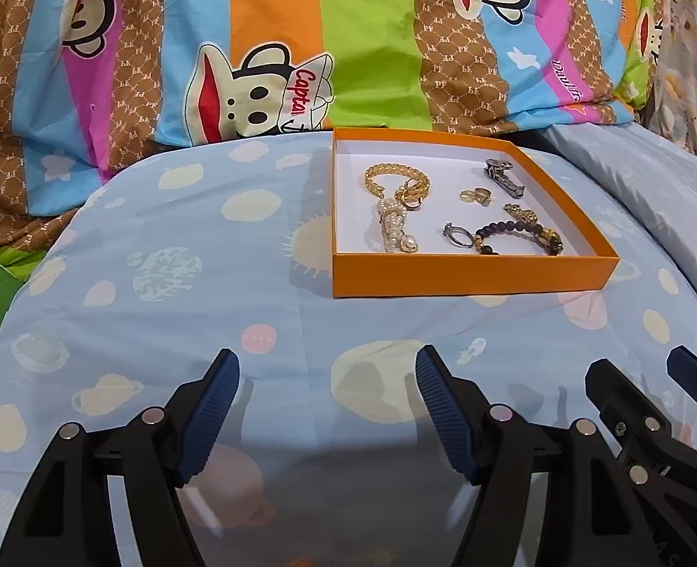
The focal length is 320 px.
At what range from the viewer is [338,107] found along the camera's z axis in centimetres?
39.3

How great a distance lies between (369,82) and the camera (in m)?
0.387

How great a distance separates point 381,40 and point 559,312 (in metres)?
0.417

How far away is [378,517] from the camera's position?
100 millimetres

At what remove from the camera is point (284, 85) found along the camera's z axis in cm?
36.9

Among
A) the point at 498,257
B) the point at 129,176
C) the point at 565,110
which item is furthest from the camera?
the point at 565,110

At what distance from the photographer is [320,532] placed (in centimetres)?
9.5

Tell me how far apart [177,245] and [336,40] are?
0.361 m

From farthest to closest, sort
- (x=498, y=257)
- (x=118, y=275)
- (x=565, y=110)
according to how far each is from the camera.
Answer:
(x=565, y=110), (x=118, y=275), (x=498, y=257)

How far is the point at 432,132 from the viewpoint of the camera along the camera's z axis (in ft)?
0.999

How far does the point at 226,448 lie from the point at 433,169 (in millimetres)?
298

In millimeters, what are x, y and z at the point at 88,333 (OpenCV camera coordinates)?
(-163, 35, 149)

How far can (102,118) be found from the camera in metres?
0.341

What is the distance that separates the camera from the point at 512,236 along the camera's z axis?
0.744 feet

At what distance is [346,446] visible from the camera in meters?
0.122

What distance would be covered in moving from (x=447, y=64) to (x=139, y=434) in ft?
1.788

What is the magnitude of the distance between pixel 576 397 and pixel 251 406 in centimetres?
16.9

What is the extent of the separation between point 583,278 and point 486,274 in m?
0.085

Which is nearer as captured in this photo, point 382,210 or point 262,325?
point 262,325

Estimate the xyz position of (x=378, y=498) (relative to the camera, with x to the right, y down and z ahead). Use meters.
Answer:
(0.014, 0.087, 0.106)

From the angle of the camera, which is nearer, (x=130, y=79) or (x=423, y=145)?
(x=423, y=145)

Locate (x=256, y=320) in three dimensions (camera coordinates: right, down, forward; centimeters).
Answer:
(-5.0, 2.0, 16.7)

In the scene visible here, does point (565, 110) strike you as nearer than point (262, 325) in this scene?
No
